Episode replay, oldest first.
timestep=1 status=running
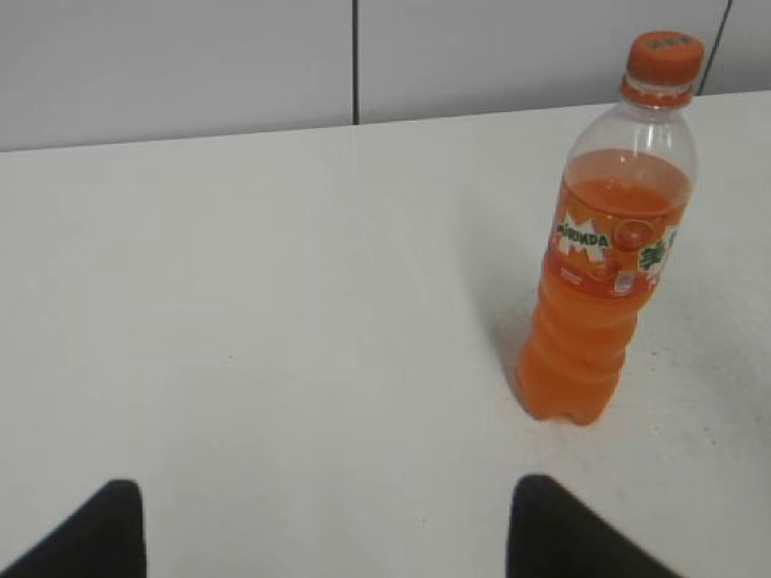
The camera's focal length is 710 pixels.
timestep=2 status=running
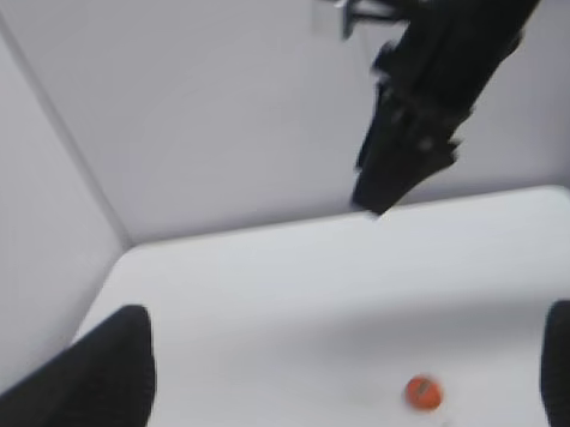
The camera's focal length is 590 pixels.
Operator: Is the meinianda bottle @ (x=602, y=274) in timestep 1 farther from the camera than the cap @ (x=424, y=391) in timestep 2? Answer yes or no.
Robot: no
